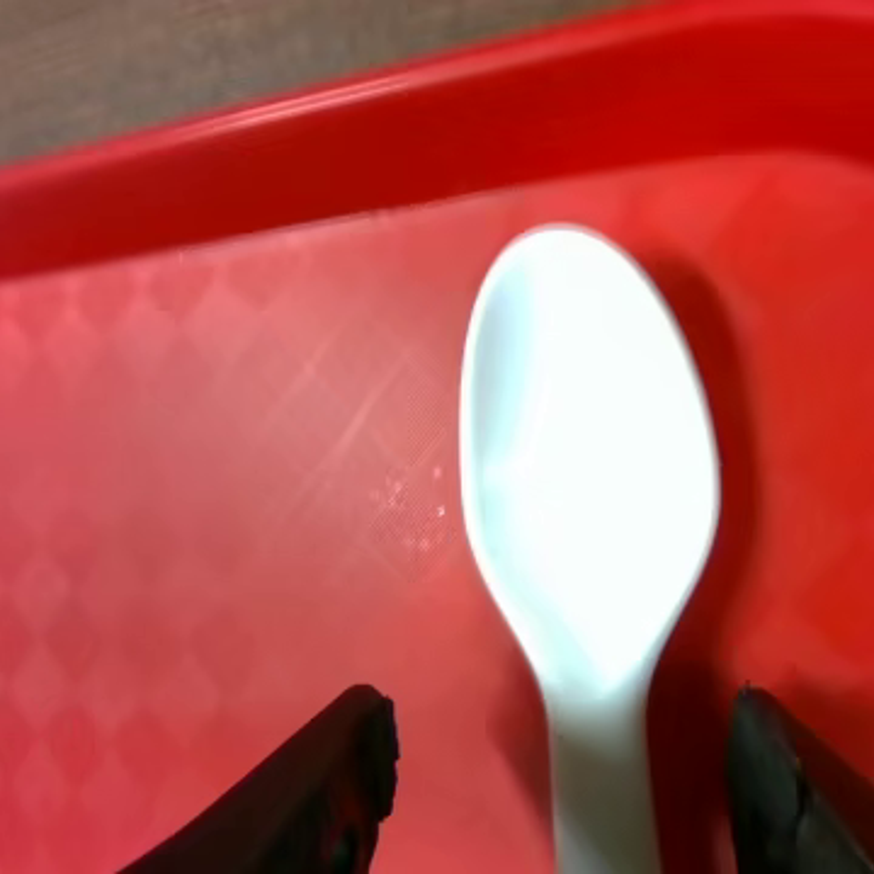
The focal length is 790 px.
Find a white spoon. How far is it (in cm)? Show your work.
Pixel: (588, 486)
Edges: (474, 554), (709, 545)
Size in pixels = √((709 - 474)² + (554 - 545)²) = 235 px
True size ≈ 3.1 cm
Distance from the camera = focal length · true size / size in pixels = 790 · 3.1 / 235 = 10.4 cm
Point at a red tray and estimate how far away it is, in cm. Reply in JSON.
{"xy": [76, 438], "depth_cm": 14.2}
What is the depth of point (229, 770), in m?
0.127
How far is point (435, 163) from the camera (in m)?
0.112
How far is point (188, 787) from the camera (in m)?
0.130
